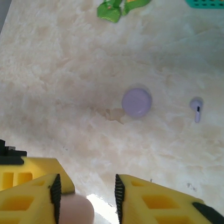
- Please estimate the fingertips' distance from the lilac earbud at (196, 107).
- Approximately 0.235m.
